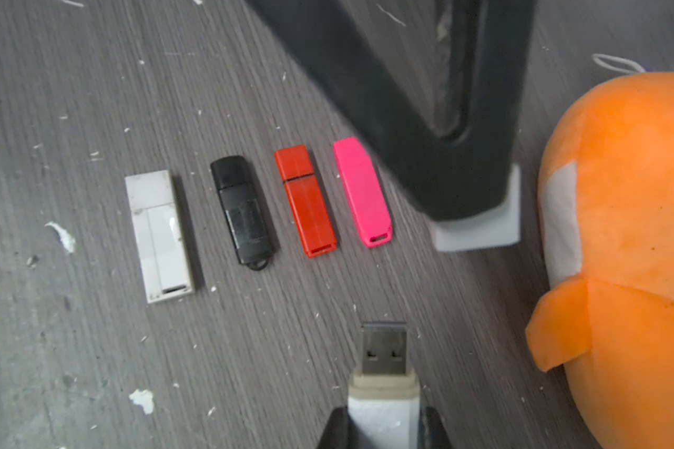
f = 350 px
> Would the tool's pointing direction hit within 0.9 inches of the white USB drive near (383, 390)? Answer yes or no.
Yes
